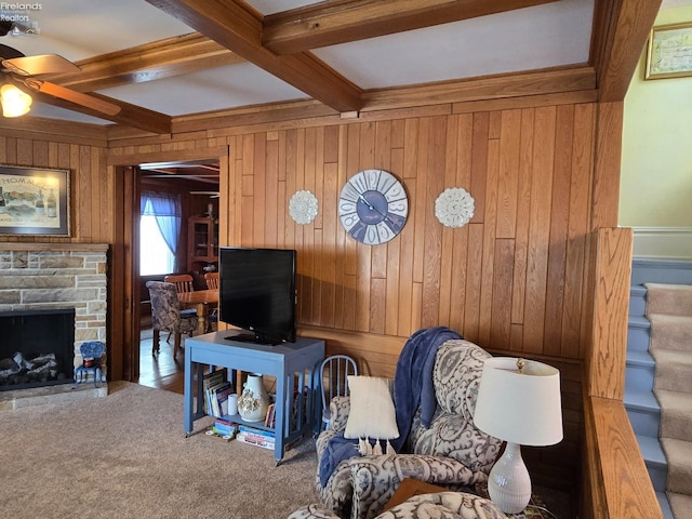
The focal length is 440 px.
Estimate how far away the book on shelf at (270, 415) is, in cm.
314.1
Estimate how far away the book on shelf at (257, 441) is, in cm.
314.6
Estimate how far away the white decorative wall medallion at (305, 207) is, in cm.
342.2
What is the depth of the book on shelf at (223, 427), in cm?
327.7
